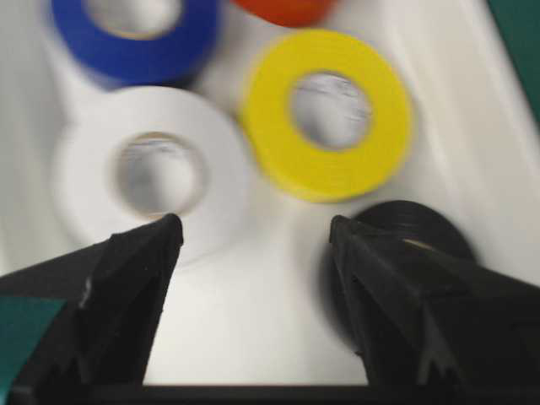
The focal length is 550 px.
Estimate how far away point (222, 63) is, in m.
0.252
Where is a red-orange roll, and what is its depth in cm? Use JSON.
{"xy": [288, 13], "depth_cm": 24.7}
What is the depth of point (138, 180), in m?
0.232
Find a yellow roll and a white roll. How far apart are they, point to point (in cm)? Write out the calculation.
Yellow roll: pixel (308, 170), depth ≈ 22.6 cm
White roll: pixel (139, 122), depth ≈ 22.1 cm
Offset in the image plane ≈ 7.1 cm
Depth offset = 22.6 − 22.1 = 0.5 cm
Distance = √(offset in the image plane² + depth offset²) = √(7.1² + 0.5²) = 7.1 cm
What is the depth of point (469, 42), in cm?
23.8
